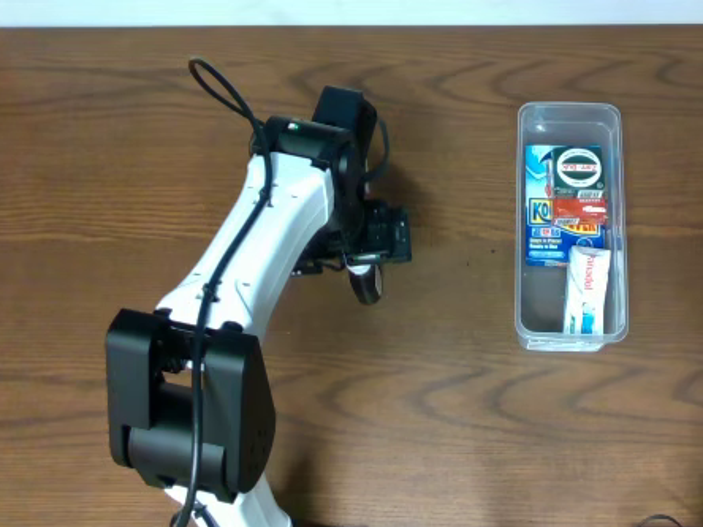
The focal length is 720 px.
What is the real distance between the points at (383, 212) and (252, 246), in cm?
27.5
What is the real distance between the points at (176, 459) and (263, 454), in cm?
6.4
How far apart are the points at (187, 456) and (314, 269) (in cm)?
37.9
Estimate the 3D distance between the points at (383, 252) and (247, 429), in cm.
31.7
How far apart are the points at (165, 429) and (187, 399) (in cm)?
2.4
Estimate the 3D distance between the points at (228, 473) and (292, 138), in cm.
27.3
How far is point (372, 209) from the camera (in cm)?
77.7
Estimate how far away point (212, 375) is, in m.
0.45
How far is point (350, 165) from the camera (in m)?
0.62
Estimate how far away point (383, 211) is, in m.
0.78
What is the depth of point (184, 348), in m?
0.49
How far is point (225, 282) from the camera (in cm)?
48.9
